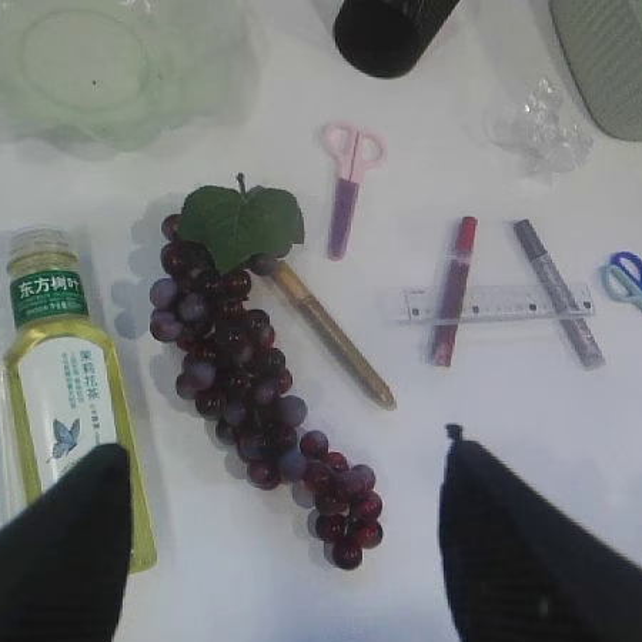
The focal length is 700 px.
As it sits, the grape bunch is 68 mm tall.
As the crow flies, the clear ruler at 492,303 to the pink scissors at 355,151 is 160 mm.
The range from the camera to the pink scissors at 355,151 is 560 mm.
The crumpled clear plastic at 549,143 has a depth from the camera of 624 mm.
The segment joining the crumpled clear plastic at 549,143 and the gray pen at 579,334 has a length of 183 mm.
